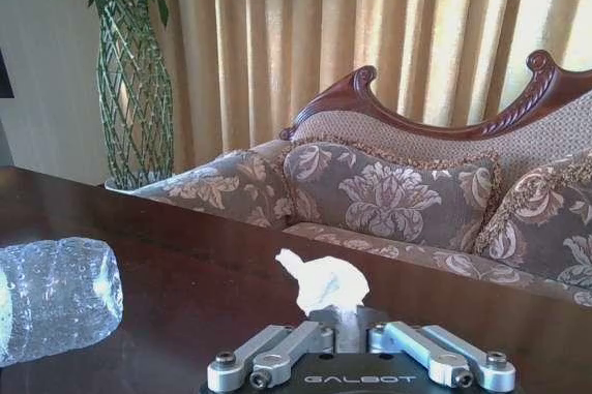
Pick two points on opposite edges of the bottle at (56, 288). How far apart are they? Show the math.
True size ≈ 6.0 cm
Opposite edges: (52, 241), (63, 350)
Size in pixels = √((63 − 52)² + (350 − 241)²) = 110 px
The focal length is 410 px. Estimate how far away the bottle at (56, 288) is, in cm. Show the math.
Depth = focal length × true size / size in pixels = 410 × 6.0 / 110 = 22.4 cm
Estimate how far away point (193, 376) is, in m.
0.213
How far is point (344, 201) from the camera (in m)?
1.306
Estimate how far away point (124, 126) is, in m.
1.736
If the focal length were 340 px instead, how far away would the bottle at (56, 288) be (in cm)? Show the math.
Depth = focal length × true size / size in pixels = 340 × 6.0 / 110 = 18.5 cm
